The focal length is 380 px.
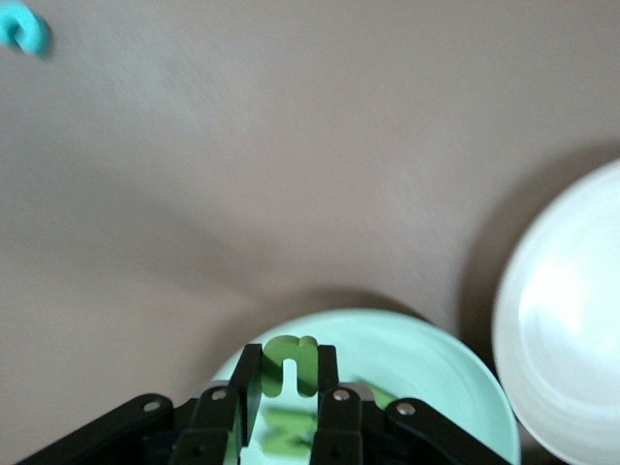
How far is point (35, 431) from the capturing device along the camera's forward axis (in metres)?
0.24

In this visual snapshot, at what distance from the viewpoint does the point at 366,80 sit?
0.697ft

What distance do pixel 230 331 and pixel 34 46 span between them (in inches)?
7.44

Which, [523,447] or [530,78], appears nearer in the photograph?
[530,78]

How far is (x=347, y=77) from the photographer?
212mm

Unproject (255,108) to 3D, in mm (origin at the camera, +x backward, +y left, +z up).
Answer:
(-212, 33, 73)

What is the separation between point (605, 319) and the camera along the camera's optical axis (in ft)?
0.77

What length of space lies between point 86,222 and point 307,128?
0.461 feet

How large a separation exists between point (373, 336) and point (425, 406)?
0.371ft

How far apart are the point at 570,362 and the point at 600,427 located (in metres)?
0.05

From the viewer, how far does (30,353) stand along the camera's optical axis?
0.753ft

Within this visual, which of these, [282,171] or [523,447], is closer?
[282,171]

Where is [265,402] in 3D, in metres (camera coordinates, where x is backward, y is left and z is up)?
(-0.236, 0.030, -0.105)

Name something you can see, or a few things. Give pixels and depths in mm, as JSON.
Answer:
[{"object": "pale pink plate", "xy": [572, 328], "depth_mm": 236}, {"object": "green plate", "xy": [437, 358], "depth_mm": 227}]

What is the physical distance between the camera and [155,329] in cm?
23.0

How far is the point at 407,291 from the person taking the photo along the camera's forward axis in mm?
233

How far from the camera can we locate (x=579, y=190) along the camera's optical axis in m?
0.21
